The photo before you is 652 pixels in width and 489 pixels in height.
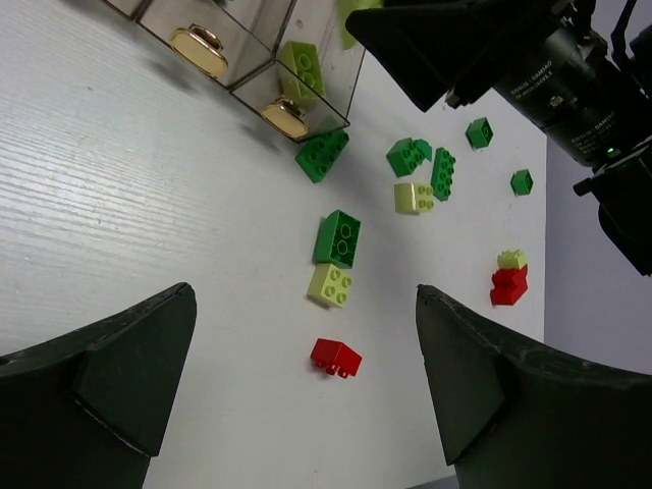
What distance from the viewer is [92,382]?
0.084 metres

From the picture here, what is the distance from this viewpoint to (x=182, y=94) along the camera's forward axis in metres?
0.296

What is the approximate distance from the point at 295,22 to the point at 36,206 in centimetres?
27.6

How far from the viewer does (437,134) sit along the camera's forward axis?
532 millimetres

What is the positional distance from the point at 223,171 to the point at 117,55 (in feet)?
0.343

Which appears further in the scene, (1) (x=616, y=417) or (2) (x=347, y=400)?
(2) (x=347, y=400)

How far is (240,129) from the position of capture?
1.078ft

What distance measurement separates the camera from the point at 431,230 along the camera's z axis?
1.667 feet

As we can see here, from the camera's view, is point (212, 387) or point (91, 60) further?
point (212, 387)

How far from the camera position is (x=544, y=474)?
0.068 metres

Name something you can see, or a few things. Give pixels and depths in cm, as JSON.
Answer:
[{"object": "red lego", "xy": [336, 358], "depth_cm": 34.5}]

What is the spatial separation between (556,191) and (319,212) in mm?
681

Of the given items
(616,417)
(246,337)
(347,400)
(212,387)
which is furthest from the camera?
(347,400)

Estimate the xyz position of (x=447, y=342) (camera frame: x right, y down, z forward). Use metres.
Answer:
(0.036, 0.026, 0.111)

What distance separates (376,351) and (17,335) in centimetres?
31.4

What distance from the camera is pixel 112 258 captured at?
0.850 feet

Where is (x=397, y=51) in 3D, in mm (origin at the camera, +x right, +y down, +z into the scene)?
(52, -128, 258)

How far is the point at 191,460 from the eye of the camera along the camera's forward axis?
28.6 cm
